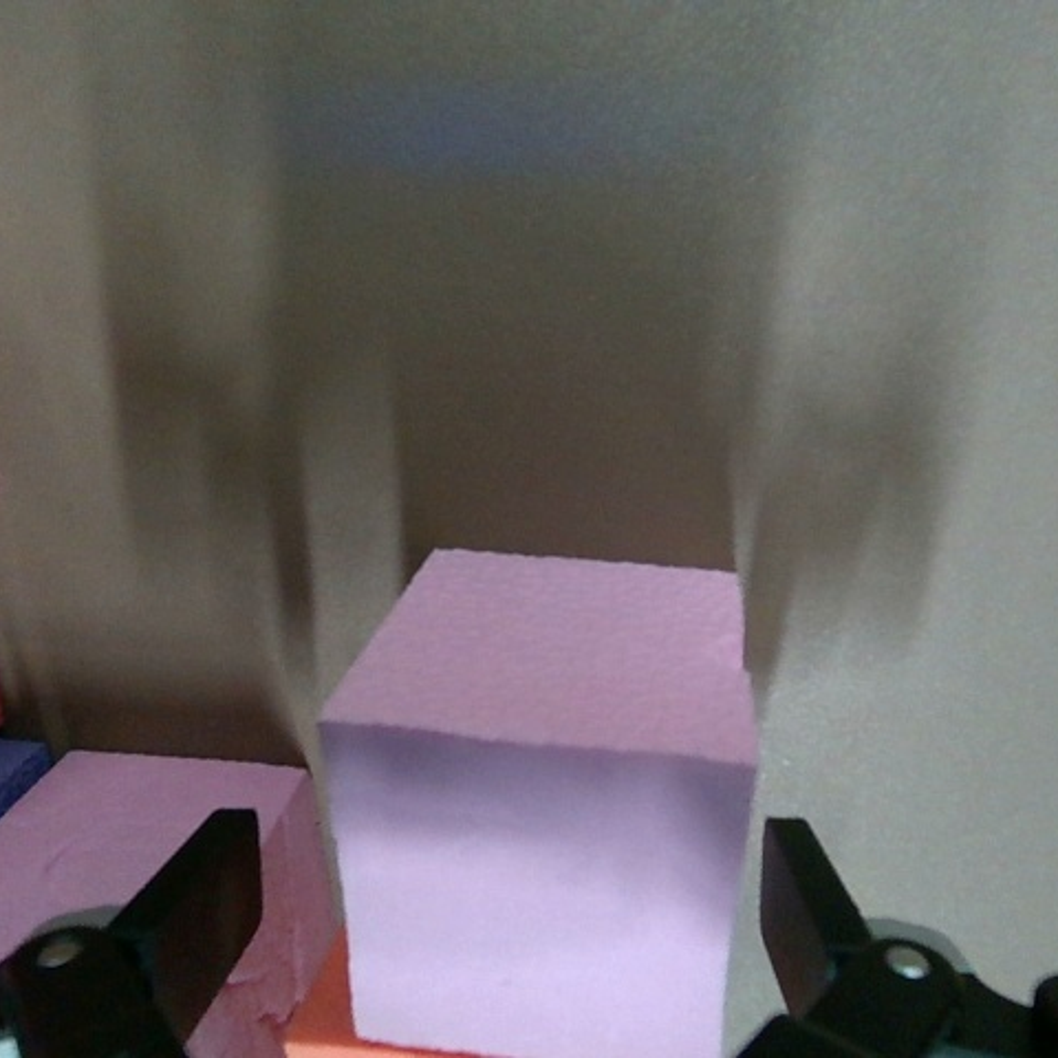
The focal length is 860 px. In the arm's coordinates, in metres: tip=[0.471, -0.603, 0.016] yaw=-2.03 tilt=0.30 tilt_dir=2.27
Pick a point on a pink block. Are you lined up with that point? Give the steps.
Pink block: pixel (78, 847)
Going straight down, the gripper lands at: (513, 861)
Error right in the image ≈ -0.089 m
Error up in the image ≈ -0.001 m
Image right, in the arm's axes = (cos(yaw), sin(yaw)) = (cos(-2.03), sin(-2.03)) = (-0.443, -0.896)
Image up, in the arm's axes = (-sin(yaw), cos(yaw)) = (0.896, -0.443)
Move = error right × image right + error up × image up = -0.089 × (-0.443, -0.896) + (-0.001) × (0.896, -0.443) = (0.039, 0.080) m
Goal = tip + move = (0.471, -0.603) + (0.039, 0.080) = (0.510, -0.523) m
Distance to move = √(0.039² + 0.080²) = 0.089 m
Lined up (within 0.02 m)? 0.089 ≥ 0.02, so no
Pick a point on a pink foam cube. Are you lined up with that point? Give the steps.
Pink foam cube: pixel (538, 737)
Going straight down, the gripper lands at: (513, 861)
Error right in the image ≈ 0.012 m
Error up in the image ≈ 0.052 m
Image right, in the arm's axes = (cos(yaw), sin(yaw)) = (cos(-2.03), sin(-2.03)) = (-0.443, -0.896)
Image up, in the arm's axes = (-sin(yaw), cos(yaw)) = (0.896, -0.443)
Move = error right × image right + error up × image up = 0.012 × (-0.443, -0.896) + 0.052 × (0.896, -0.443) = (0.041, -0.034) m
Goal = tip + move = (0.471, -0.603) + (0.041, -0.034) = (0.512, -0.637) m
Distance to move = √(0.041² + (-0.034)²) = 0.053 m
Lined up (within 0.02 m)? 0.053 ≥ 0.02, so no
